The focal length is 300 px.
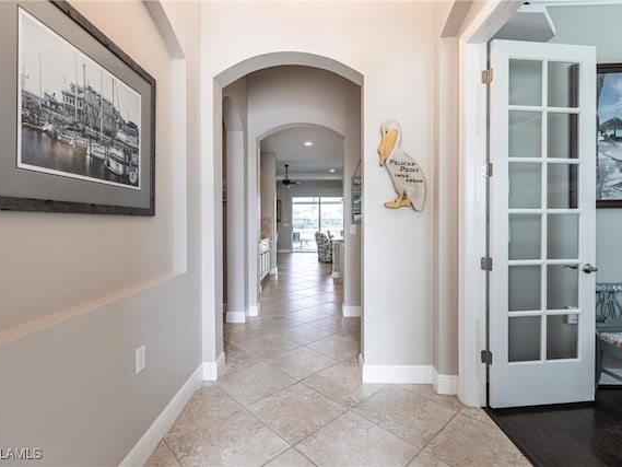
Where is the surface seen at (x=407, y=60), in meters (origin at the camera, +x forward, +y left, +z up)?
(2.18, -0.71, 1.27)

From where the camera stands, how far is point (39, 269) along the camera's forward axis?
104cm

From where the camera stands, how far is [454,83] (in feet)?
6.69

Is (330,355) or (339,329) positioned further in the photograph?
(339,329)

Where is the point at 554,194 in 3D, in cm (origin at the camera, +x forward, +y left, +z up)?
(197, -164, 27)

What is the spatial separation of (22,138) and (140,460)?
149cm

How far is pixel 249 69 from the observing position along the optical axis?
241 cm

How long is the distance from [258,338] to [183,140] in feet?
6.84

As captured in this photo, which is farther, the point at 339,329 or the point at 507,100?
the point at 339,329

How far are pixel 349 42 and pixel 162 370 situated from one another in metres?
2.53

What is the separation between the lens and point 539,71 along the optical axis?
1949 mm

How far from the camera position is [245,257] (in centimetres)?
375

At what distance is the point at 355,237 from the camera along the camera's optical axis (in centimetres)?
385

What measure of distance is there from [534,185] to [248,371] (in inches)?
98.8

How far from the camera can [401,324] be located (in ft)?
7.29

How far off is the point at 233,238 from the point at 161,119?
192 centimetres

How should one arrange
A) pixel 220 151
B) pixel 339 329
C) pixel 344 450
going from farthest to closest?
1. pixel 339 329
2. pixel 220 151
3. pixel 344 450

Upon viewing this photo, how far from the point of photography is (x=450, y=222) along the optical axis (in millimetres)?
2063

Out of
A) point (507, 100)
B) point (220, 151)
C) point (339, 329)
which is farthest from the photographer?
point (339, 329)

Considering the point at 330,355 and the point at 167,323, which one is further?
the point at 330,355

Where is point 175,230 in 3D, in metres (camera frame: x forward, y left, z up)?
(1.99, 0.90, 0.02)

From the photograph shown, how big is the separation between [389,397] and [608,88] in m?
2.75

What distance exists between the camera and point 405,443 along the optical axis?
161cm
